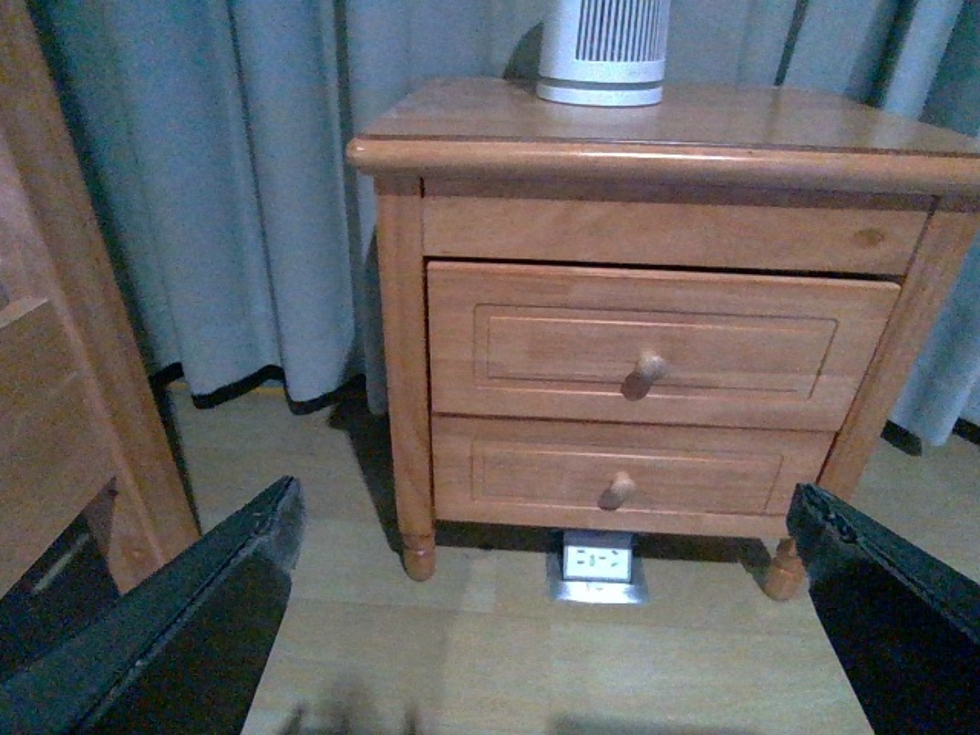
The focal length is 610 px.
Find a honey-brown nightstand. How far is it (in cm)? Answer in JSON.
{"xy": [401, 307], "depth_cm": 46.6}
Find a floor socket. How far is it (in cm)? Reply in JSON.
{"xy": [597, 565], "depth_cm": 69.9}
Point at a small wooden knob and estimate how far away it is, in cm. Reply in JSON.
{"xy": [646, 372], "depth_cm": 48.4}
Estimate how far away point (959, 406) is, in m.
0.795
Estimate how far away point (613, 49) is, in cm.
51.8
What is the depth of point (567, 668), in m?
0.612
